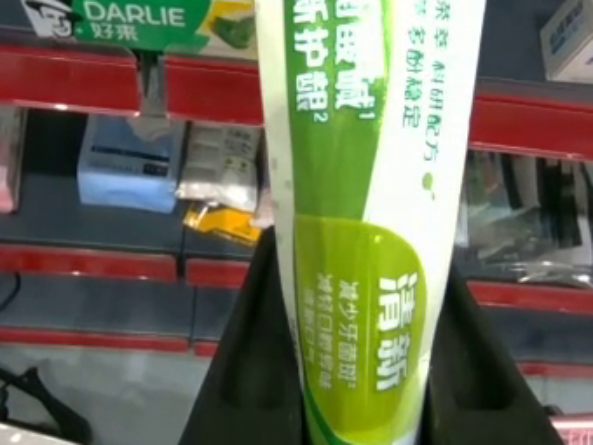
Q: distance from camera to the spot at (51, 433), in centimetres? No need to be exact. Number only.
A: 103
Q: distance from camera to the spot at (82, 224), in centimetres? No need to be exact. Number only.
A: 72
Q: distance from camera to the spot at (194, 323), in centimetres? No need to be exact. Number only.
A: 109
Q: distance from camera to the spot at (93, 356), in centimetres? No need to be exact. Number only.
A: 114
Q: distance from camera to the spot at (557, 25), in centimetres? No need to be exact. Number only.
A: 36
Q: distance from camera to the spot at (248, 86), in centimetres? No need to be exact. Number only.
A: 34
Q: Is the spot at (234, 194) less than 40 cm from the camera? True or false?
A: False.
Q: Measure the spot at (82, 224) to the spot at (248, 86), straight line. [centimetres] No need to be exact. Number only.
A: 46
